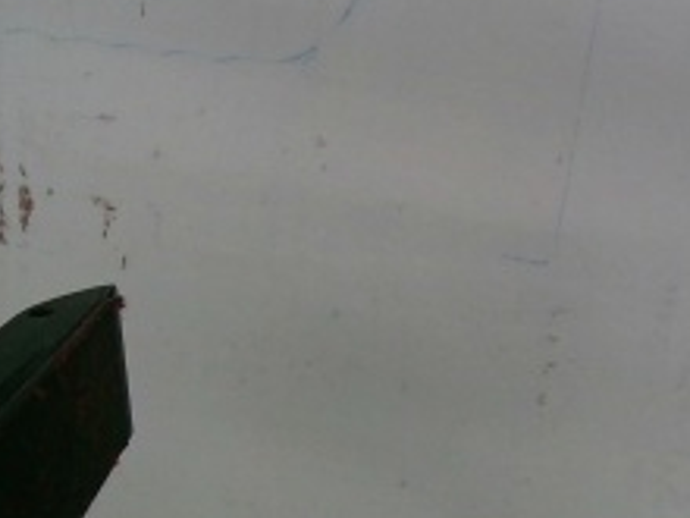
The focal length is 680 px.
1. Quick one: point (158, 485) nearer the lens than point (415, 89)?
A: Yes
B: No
B
